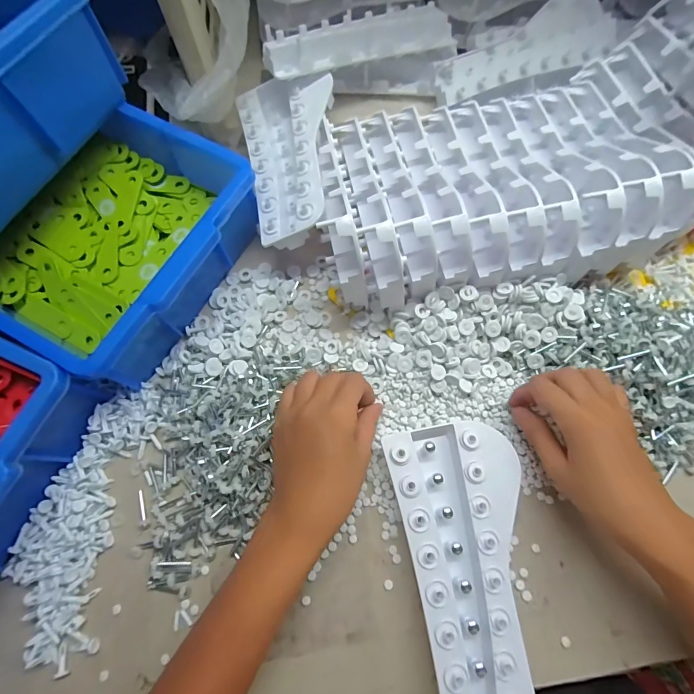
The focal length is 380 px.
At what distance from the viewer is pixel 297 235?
1.242 ft

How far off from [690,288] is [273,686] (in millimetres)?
562

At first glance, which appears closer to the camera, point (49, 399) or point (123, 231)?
point (49, 399)

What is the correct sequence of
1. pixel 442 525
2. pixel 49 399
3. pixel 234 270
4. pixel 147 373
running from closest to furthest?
1. pixel 49 399
2. pixel 442 525
3. pixel 147 373
4. pixel 234 270

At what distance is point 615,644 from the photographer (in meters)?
0.314

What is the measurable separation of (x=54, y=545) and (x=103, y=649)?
0.316 ft

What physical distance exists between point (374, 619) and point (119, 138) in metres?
0.543

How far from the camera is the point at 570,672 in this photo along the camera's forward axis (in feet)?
1.021

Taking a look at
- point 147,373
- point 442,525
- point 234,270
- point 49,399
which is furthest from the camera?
point 234,270

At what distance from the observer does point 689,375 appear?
350 millimetres

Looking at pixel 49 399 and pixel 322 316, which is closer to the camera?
pixel 49 399

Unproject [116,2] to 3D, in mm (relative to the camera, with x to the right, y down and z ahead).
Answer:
(-315, -472, 516)

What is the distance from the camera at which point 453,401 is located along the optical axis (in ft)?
1.251

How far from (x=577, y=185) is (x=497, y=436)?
10.42 inches

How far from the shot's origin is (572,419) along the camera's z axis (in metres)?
0.299

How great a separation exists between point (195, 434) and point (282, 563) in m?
0.142

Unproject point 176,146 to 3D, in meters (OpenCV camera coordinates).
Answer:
(-0.176, -0.207, 0.389)

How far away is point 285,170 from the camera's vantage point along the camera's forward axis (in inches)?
16.64

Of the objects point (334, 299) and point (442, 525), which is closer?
point (442, 525)

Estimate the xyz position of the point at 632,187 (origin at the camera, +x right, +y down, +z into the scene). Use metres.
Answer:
(0.254, -0.142, 0.335)

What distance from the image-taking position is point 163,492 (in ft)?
1.159

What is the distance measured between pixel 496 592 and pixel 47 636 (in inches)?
14.41

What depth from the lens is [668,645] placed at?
0.308 metres
